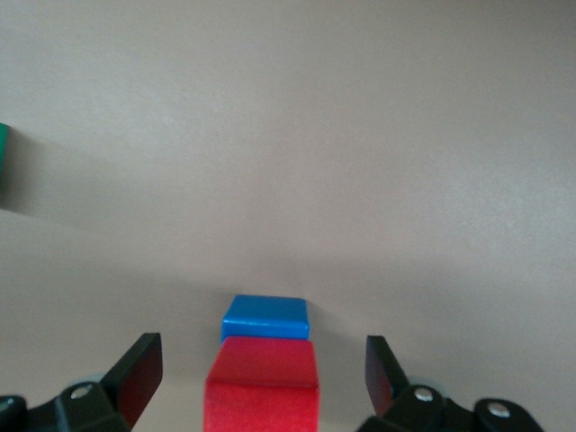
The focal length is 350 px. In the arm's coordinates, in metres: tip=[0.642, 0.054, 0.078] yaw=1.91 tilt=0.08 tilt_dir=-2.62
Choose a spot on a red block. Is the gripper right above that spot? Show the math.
Red block: pixel (262, 382)
Going straight down, the gripper lands at: (271, 320)
Offset right in the picture ≈ -0.001 m
Offset up in the picture ≈ -0.005 m
Picture right, in the arm's axes = (cos(yaw), sin(yaw)) = (cos(1.91), sin(1.91)) = (-0.333, 0.943)
Picture up, in the arm's axes = (-sin(yaw), cos(yaw)) = (-0.943, -0.333)
Move = offset right × picture right + offset up × picture up = -0.001 × (-0.333, 0.943) + (-0.005) × (-0.943, -0.333) = (0.005, 0.001) m
New position = tip + move = (0.642, 0.054) + (0.005, 0.001) = (0.647, 0.055) m
Distance to move = √(0.005² + 0.001²) = 0.005 m
Lined up (within 0.02 m)? 0.005 < 0.02, so yes
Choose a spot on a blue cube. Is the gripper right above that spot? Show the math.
Blue cube: pixel (265, 317)
Going straight down, the gripper lands at: (271, 320)
Offset right in the picture ≈ -0.004 m
Offset up in the picture ≈ 0.001 m
Picture right, in the arm's axes = (cos(yaw), sin(yaw)) = (cos(1.91), sin(1.91)) = (-0.333, 0.943)
Picture up, in the arm's axes = (-sin(yaw), cos(yaw)) = (-0.943, -0.333)
Move = offset right × picture right + offset up × picture up = -0.004 × (-0.333, 0.943) + 0.001 × (-0.943, -0.333) = (0.000, -0.004) m
New position = tip + move = (0.642, 0.054) + (0.000, -0.004) = (0.642, 0.050) m
Distance to move = √(0.000² + (-0.004)²) = 0.004 m
Lined up (within 0.02 m)? 0.004 < 0.02, so yes
